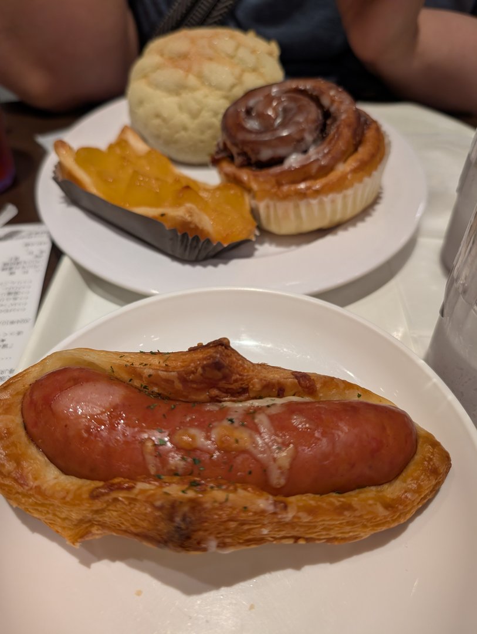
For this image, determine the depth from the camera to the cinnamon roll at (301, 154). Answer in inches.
13.7

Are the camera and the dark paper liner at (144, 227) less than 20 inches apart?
Yes

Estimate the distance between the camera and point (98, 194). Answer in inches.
13.7

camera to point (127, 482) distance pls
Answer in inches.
8.8

